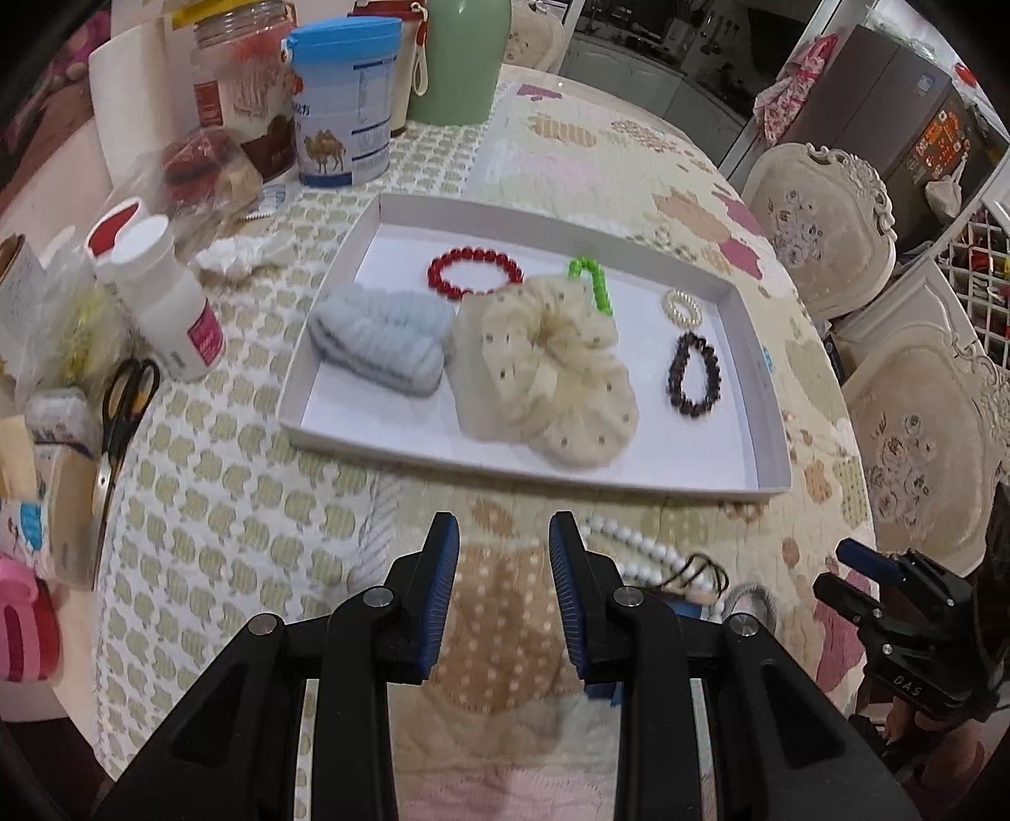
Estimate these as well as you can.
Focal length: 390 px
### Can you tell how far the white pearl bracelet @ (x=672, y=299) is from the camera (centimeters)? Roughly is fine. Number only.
31

